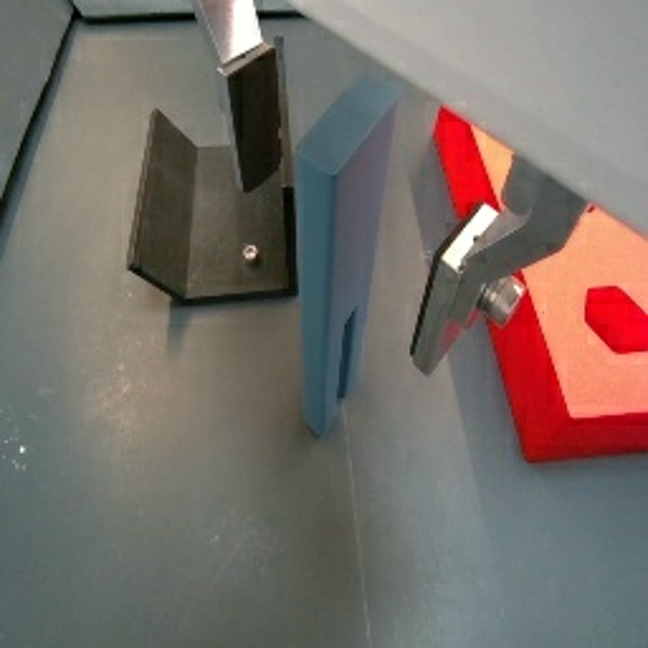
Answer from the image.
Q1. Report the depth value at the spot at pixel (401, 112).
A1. 14.5 in

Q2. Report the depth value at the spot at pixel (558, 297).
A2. 8.6 in

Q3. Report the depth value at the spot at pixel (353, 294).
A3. 6.8 in

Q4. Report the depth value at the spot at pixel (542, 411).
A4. 8.4 in

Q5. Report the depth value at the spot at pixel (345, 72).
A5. 15.5 in

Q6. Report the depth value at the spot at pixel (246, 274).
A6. 11.0 in

